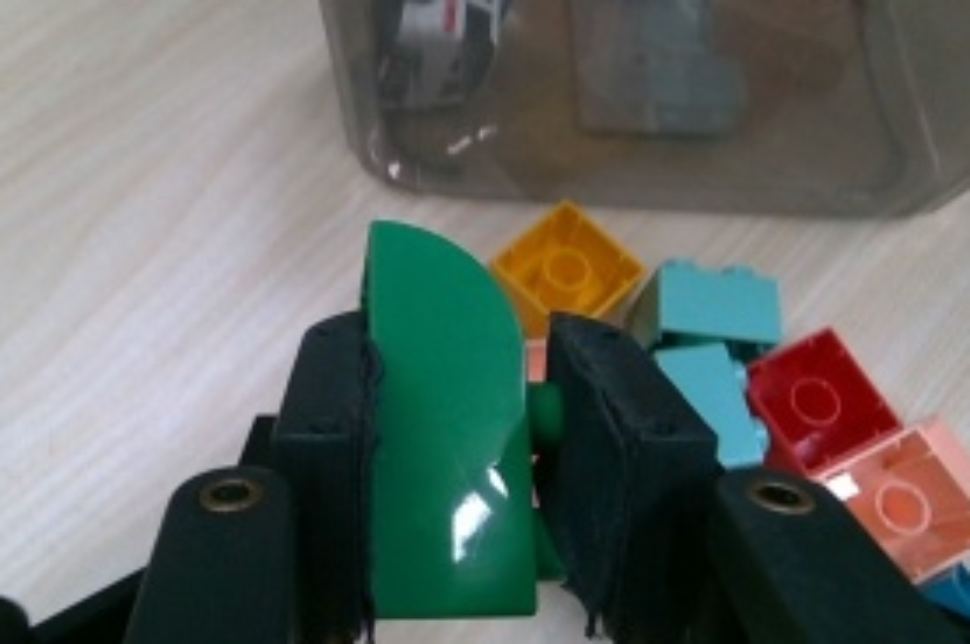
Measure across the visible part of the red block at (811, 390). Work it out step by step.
Actual span: about 3.2 cm
Opposite edges: (786, 347), (848, 453)
Span in pixels = sqrt((848 - 786)^2 + (453 - 347)^2) = 123 px
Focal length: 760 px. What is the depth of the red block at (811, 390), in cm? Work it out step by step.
Depth = focal length * actual span / span in pixels = 760 * 3.2 / 123 = 19.8 cm
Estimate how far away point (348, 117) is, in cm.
22.2
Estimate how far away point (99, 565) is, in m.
0.201
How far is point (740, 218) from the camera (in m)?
0.244
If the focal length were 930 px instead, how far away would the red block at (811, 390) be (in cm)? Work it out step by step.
Depth = focal length * actual span / span in pixels = 930 * 3.2 / 123 = 24.2 cm
